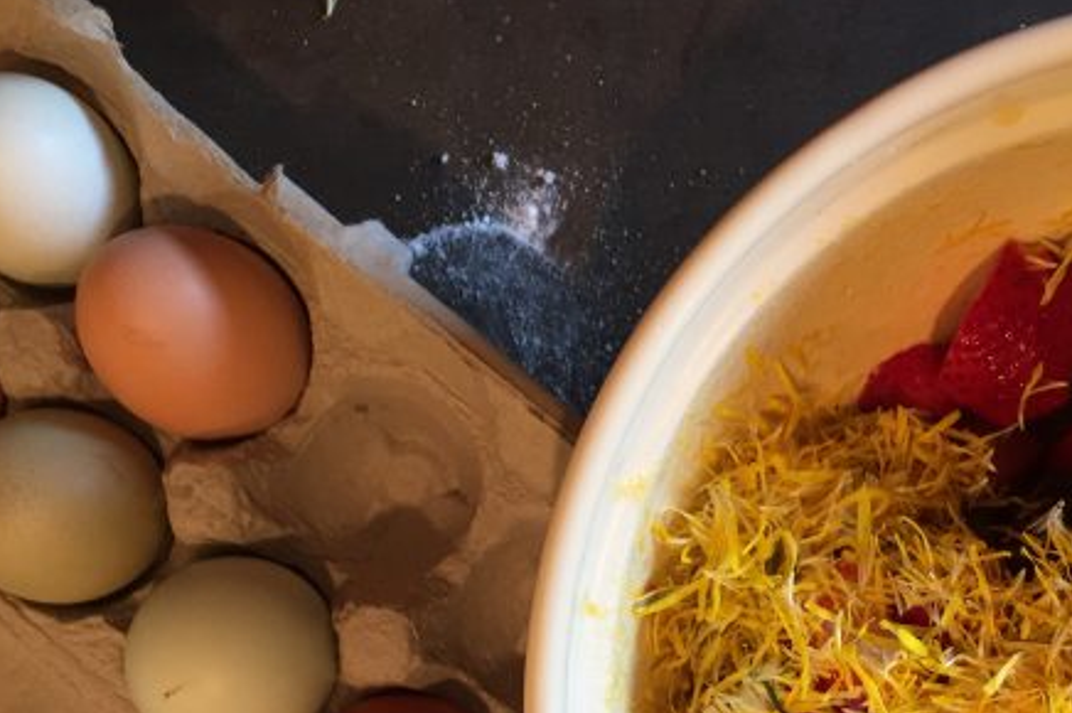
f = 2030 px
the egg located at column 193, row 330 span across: 0.04 m
